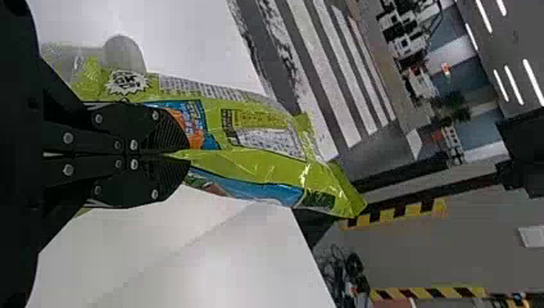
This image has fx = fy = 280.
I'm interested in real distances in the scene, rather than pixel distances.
**Question:** How far would I have to move to get from point x=361, y=189 to point x=402, y=31 in a straight line? No need to be exact. Tell me briefly.
**Answer:** Around 24 ft.

**Question:** How far would I have to move to get from point x=433, y=211 to point x=122, y=40 in a straight line? No need to be exact. Tell me briefly.
**Answer:** Around 7 ft.

**Question:** How far would I have to move to get from point x=504, y=107 to point x=356, y=105 in a straight line? No need to be exact. Tell me briefly.
**Answer:** Around 34 ft.

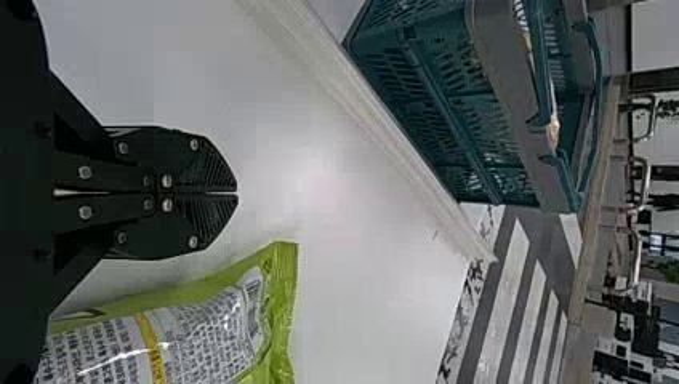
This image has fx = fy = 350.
**Question:** How far would I have to move to get from point x=255, y=152 to point x=521, y=319 in a straight line? No need to be exact. Tell me briefly.
**Answer:** Around 13 ft.

**Question:** How far would I have to move to get from point x=601, y=213 to point x=351, y=319 in a straight line? No need to be exact. Tell me briefly.
**Answer:** Around 24 ft.

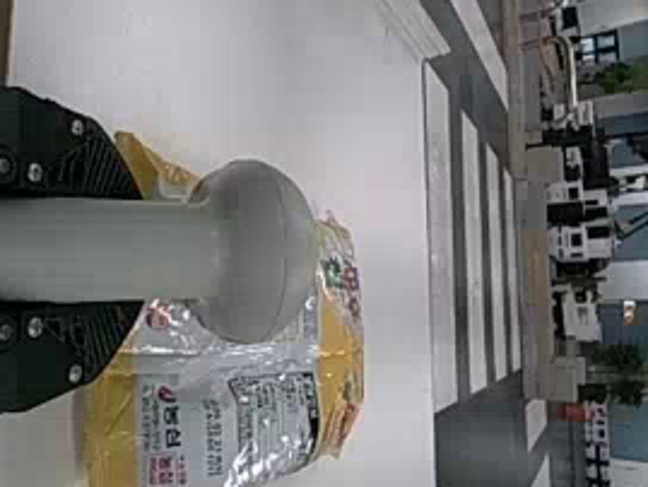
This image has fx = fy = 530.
**Question:** How far would I have to move to get from point x=485, y=232 to point x=232, y=150 in a straight line? No need to be exact. Tell me briefly.
**Answer:** Around 15 ft.

**Question:** How far would I have to move to get from point x=391, y=186 to point x=451, y=162 in a straight line? No need to be exact. Tell me briefly.
**Answer:** Around 11 ft.

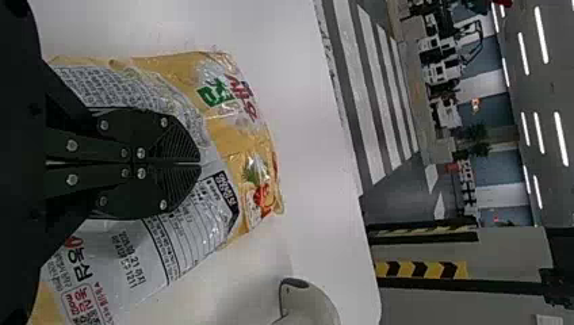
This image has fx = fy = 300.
**Question:** How far would I have to move to get from point x=488, y=71 to point x=488, y=283 in a straight line? No need to be exact. Tell me briefly.
**Answer:** Around 46 ft.

**Question:** How far would I have to move to get from point x=483, y=14 to point x=371, y=287 in a straight line? No need to be exact. Tell me briefly.
**Answer:** Around 22 ft.

